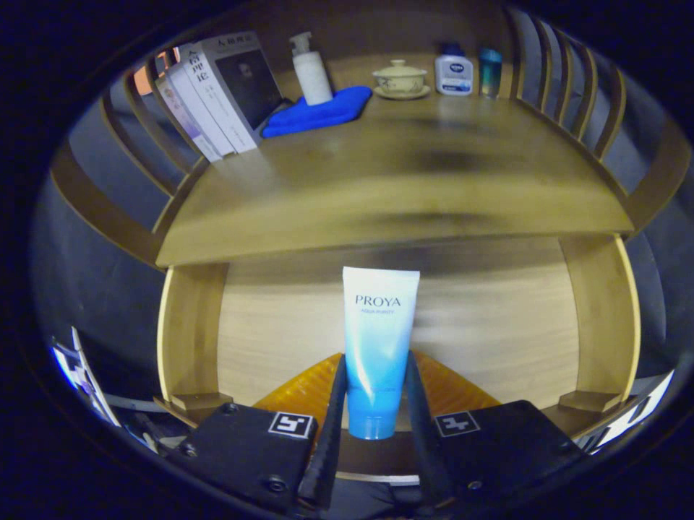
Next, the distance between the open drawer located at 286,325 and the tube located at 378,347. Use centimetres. Somewhere around 16.4cm.
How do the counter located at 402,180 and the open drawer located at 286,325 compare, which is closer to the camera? Pretty sure it's the counter.
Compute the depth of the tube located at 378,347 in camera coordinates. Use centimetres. Approximately 11.5cm.
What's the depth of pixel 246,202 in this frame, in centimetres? Approximately 20.5cm.
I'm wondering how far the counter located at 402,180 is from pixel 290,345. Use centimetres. Roughly 22.0cm in a straight line.
